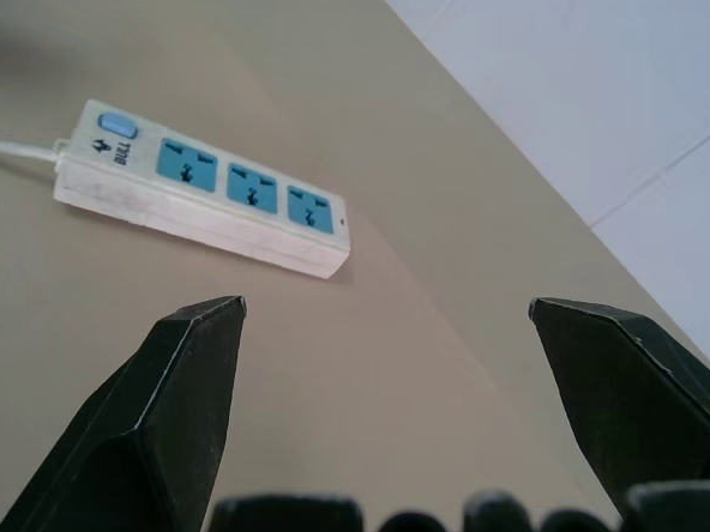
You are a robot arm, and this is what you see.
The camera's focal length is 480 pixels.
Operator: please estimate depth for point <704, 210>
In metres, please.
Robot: Approximately 0.587 m.
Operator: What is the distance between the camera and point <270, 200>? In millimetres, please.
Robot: Roughly 295 mm.
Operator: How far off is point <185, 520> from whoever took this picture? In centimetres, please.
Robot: Roughly 6.8 cm.
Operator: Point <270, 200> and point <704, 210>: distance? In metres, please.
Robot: Best guess: 0.569 m.
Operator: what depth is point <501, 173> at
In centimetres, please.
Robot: 57.5 cm.
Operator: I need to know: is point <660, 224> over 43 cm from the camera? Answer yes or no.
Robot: yes
